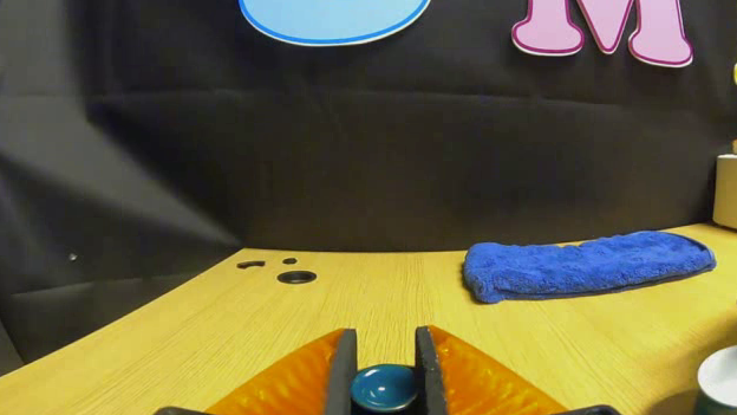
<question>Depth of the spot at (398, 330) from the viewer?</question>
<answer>0.377 meters</answer>
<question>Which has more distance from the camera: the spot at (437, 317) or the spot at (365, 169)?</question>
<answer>the spot at (365, 169)</answer>
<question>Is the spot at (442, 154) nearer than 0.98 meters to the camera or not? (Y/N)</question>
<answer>Y</answer>
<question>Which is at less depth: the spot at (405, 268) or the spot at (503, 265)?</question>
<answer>the spot at (503, 265)</answer>
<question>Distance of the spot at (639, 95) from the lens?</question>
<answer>0.512 meters</answer>
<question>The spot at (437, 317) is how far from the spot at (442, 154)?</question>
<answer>0.288 meters</answer>
